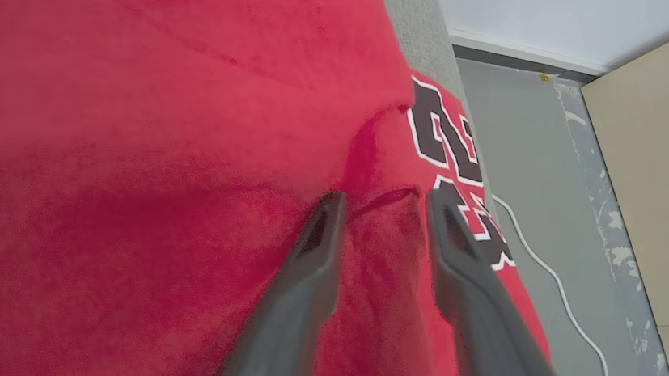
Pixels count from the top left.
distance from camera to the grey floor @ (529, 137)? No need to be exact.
Maybe 0.81 m.

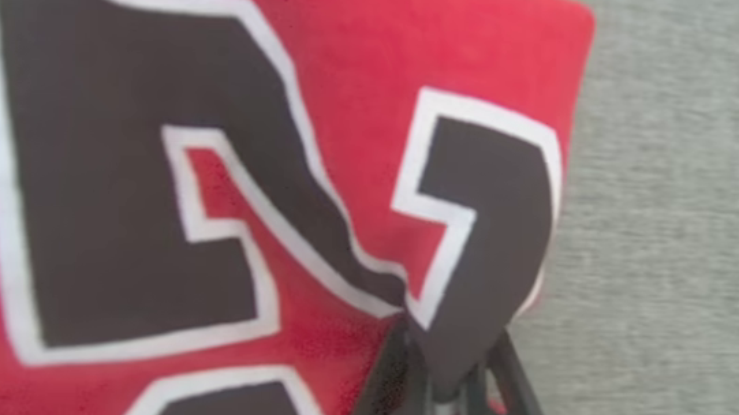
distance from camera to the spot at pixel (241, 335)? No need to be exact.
Maybe 0.10 m.

